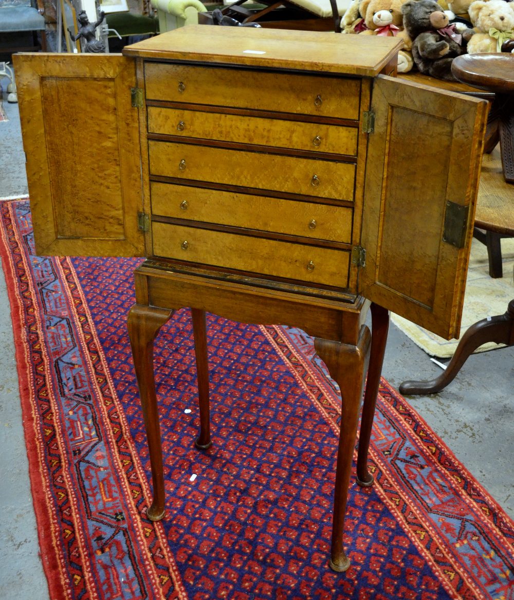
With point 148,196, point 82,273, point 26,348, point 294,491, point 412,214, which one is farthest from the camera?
point 82,273

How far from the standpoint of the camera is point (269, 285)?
5.97 ft

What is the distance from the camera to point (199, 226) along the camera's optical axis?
1.84 meters

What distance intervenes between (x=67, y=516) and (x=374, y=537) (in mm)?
947

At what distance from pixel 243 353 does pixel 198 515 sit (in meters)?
0.94

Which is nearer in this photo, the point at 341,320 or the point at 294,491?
the point at 341,320

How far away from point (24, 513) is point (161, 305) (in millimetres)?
853

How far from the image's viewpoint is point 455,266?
1512 millimetres

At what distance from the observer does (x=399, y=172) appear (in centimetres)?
156

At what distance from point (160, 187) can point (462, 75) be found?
2.98 ft

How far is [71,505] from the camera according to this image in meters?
2.27

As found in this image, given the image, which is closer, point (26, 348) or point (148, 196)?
point (148, 196)

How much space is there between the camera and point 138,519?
223cm

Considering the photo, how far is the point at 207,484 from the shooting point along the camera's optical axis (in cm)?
237

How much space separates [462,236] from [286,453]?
127 centimetres

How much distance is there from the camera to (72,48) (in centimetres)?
771

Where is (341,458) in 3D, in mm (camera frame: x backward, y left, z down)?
(-1923, -225, 424)

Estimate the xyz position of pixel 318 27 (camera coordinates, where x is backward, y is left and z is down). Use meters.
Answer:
(-6.52, -0.56, -2.47)

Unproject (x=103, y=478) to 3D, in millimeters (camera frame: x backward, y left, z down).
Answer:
(-2383, 509, 593)

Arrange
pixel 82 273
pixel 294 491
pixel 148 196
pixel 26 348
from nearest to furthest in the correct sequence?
1. pixel 148 196
2. pixel 294 491
3. pixel 26 348
4. pixel 82 273

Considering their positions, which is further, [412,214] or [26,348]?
[26,348]

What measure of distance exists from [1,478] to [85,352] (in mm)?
805

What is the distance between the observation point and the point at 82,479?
2.38m
